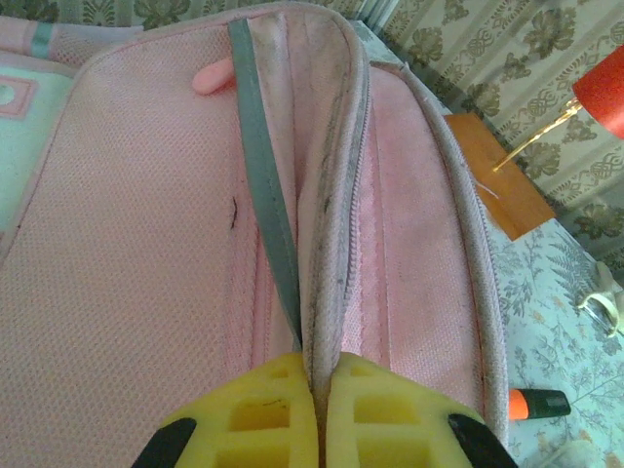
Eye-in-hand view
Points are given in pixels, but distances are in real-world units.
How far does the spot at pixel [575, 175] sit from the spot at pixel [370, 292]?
66.2 cm
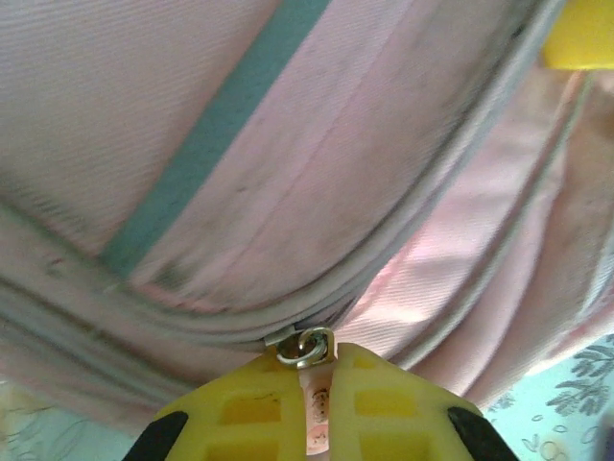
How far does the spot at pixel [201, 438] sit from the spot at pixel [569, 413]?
20.2 cm
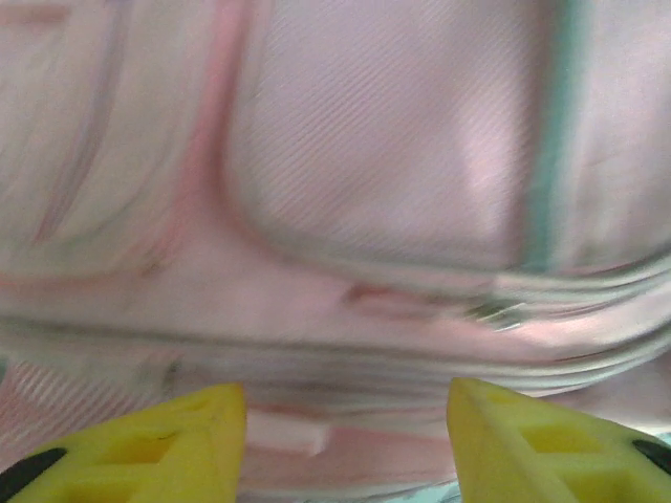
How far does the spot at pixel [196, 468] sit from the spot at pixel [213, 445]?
0.8 cm
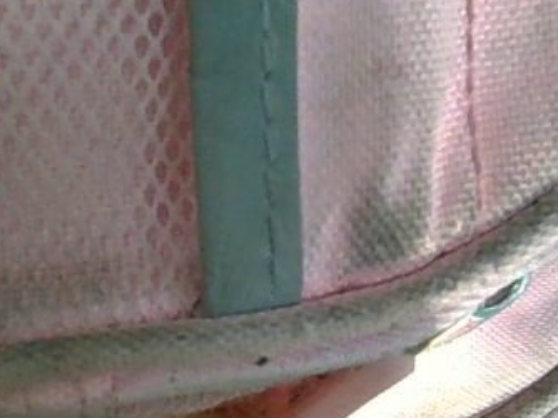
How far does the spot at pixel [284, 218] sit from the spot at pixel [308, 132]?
0.9 cm
